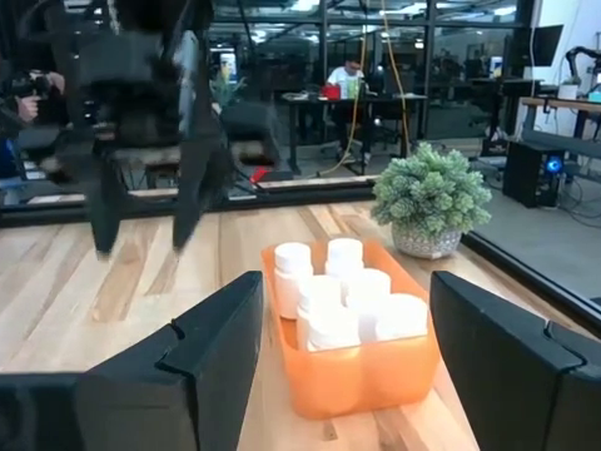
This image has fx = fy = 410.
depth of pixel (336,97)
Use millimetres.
Close to 3894 mm.
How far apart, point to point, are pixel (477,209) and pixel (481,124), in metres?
About 4.446 m, straight-line.
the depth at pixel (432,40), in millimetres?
Maybe 4129 mm.
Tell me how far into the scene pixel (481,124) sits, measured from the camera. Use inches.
Looks like 174.0 in.
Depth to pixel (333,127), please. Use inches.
162.6 in, roughly.
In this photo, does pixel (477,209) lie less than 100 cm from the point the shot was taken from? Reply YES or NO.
YES.
